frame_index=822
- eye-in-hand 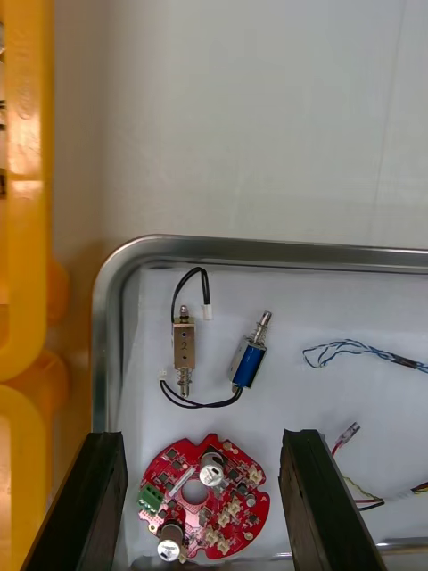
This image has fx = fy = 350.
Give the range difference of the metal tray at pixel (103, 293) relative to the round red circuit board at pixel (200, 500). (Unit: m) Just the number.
-0.053
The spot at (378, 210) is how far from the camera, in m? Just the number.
0.237
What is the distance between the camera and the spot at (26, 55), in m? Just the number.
0.141
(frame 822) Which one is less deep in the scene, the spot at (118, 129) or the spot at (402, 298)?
spot at (118, 129)
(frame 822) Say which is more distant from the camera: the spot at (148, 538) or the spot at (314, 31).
spot at (148, 538)
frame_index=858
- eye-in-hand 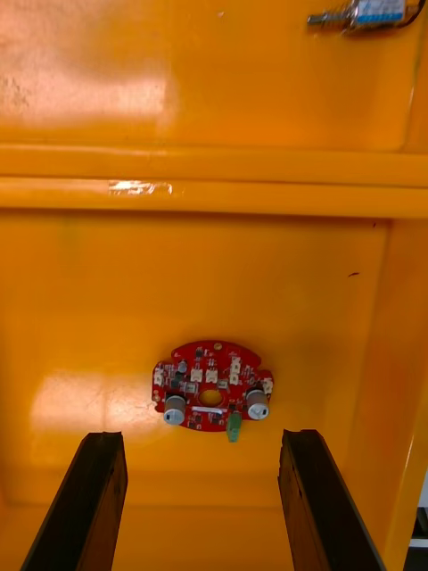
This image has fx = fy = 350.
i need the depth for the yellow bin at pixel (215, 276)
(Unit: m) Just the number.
0.250
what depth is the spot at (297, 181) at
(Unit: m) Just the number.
0.174
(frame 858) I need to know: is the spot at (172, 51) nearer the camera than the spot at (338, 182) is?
no
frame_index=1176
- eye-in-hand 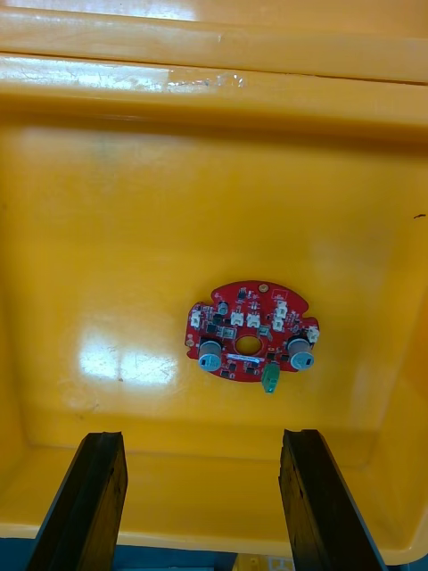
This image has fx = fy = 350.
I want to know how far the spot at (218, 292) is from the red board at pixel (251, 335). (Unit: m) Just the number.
0.041
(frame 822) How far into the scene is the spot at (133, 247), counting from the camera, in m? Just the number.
0.194
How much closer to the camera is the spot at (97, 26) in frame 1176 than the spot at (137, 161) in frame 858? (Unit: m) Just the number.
0.032
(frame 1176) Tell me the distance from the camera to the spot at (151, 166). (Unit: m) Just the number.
0.214
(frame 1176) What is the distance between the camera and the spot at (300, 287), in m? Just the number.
0.242
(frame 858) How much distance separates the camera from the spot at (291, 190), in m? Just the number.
0.174
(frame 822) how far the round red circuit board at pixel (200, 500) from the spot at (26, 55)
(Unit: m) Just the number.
0.282
